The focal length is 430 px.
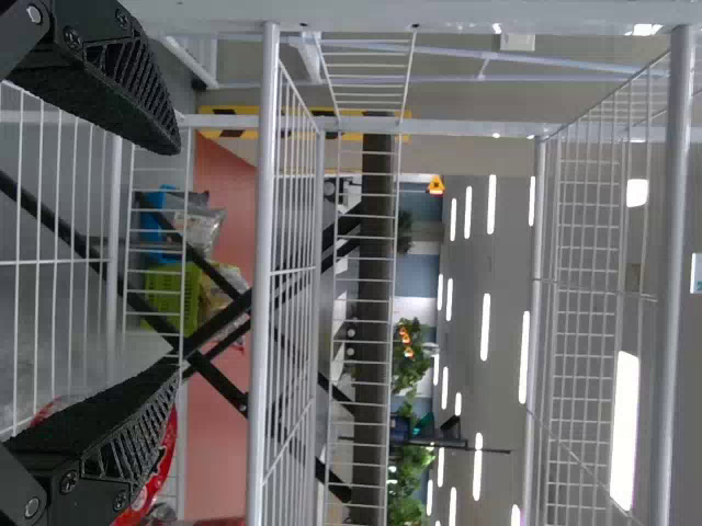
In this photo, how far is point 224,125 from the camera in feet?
1.803

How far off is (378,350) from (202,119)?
1.242 feet

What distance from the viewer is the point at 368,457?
0.578 meters

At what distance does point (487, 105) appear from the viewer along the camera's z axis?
1.503 metres

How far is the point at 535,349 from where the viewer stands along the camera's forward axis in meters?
0.527

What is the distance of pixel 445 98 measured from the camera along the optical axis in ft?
4.983

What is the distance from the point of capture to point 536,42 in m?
1.491

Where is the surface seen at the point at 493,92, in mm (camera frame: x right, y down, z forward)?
(500, -583, 1501)

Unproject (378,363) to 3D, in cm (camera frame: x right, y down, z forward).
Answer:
(3.7, 13.6, 56.1)

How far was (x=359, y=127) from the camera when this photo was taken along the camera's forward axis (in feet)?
1.770

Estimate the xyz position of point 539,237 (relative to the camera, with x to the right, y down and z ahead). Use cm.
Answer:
(23.2, -2.7, 52.7)

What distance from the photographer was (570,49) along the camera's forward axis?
147.6 centimetres

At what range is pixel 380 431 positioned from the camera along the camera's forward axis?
573 millimetres
